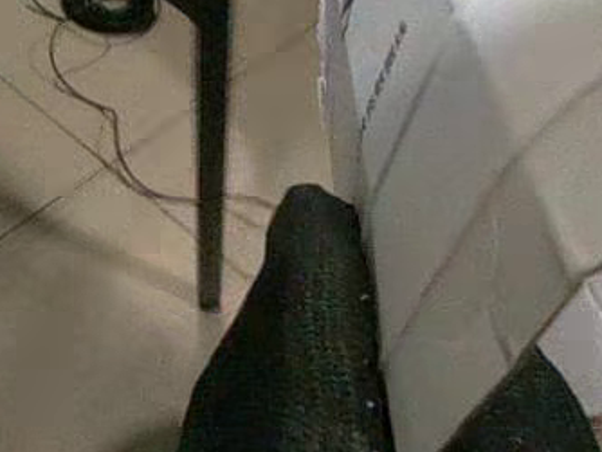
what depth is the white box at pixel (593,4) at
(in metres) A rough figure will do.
~0.06 m
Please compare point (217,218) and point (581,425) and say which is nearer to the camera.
Point (581,425)
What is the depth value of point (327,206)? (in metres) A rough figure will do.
~0.08 m
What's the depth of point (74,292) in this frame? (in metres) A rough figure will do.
~0.91 m
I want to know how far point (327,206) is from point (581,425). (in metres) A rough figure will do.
~0.03 m
